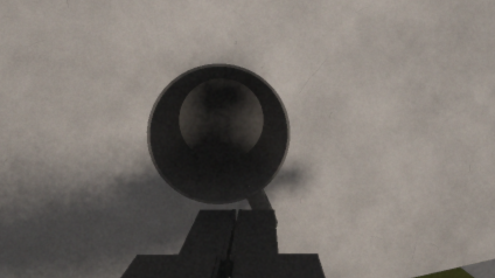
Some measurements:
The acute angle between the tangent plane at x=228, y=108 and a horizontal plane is 0°.
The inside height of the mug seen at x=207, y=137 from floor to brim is 7.9 centimetres.
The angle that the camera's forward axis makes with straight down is 10°.
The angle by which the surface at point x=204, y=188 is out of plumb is 1°.
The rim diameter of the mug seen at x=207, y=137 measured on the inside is 7.1 centimetres.
